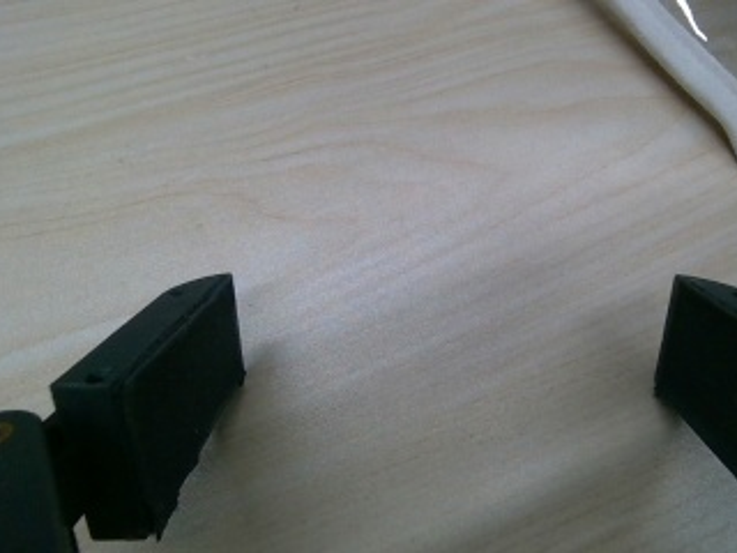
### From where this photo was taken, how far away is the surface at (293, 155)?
5.2 in

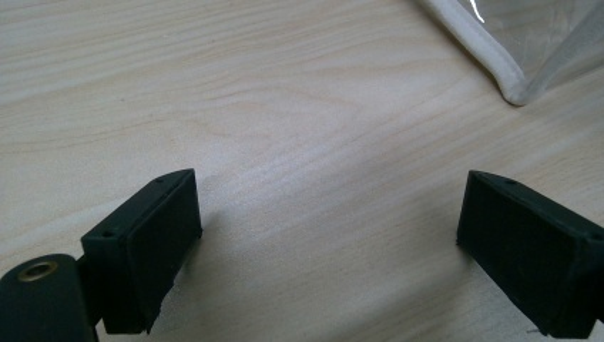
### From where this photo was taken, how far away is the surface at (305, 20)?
5.9 in

